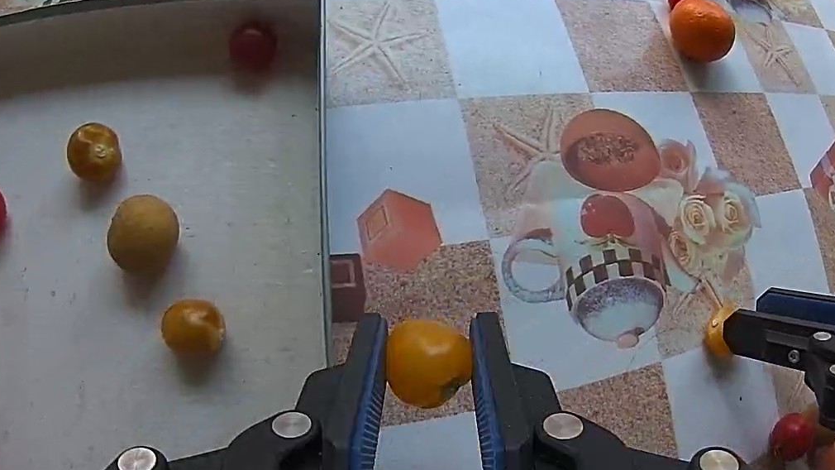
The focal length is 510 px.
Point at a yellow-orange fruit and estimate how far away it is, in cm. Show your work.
Position in the image: (428, 362)
Edges: (429, 319), (429, 409)
Apparent size = 409 - 319 = 90 px
Real size ~ 2.1 cm
Distance from the camera = focal length * real size / apparent size = 510 * 2.1 / 90 = 11.9 cm
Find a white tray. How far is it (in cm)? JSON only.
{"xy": [93, 416], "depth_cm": 14.2}
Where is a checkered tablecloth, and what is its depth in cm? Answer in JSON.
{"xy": [507, 62], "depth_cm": 23.1}
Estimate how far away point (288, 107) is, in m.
0.202
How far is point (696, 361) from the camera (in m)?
0.193
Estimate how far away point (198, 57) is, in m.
0.203
